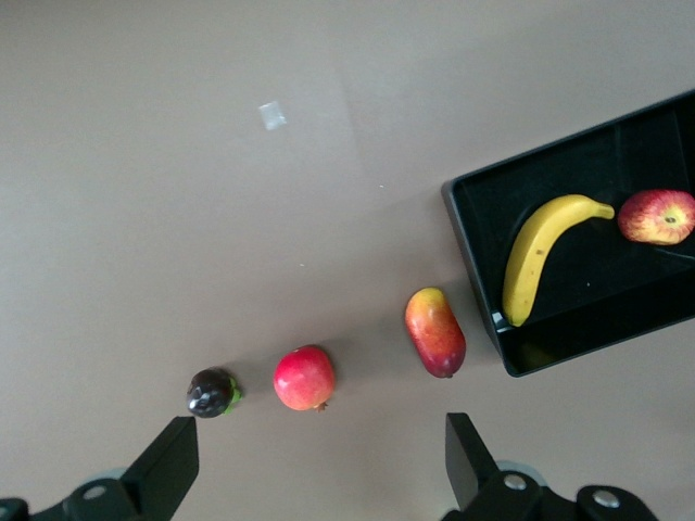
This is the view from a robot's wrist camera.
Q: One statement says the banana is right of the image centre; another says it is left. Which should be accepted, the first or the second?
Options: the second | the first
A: the first
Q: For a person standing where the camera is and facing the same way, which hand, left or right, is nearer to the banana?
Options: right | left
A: right
